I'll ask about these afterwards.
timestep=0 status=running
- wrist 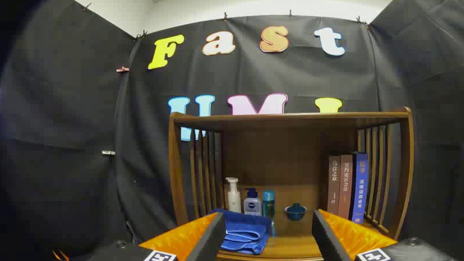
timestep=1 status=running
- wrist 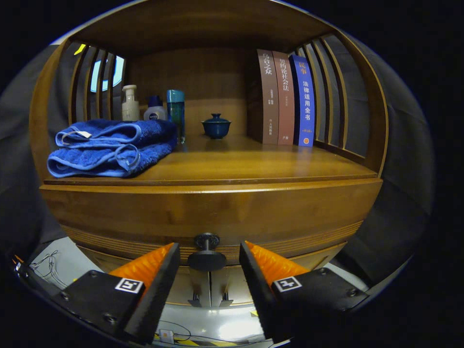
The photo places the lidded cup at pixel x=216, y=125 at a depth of 34.5 centimeters.
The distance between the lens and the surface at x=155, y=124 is 19.1 centimeters.
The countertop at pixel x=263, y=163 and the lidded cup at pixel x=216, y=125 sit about 20.3 centimeters from each other.
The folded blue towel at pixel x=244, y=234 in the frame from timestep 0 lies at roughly 41.3 centimeters from the camera.
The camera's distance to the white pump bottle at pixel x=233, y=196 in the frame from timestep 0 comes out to 60.2 centimeters.
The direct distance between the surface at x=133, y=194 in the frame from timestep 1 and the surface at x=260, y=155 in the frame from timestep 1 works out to 17.7 centimeters.
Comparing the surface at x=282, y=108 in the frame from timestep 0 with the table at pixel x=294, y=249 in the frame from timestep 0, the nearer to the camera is the table at pixel x=294, y=249 in the frame from timestep 0.
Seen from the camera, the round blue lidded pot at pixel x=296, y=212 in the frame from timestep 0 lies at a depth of 54.9 centimeters.
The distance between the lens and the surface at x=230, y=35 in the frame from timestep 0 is 131.7 centimeters.
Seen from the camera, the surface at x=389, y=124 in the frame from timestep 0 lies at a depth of 38.4 centimeters.
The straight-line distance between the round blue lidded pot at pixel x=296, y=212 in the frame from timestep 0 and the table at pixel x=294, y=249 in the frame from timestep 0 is 19.0 centimeters.
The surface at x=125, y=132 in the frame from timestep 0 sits 123.1 centimeters from the camera.
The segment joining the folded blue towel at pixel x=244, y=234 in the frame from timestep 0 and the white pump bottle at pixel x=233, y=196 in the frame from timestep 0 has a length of 19.6 centimeters.
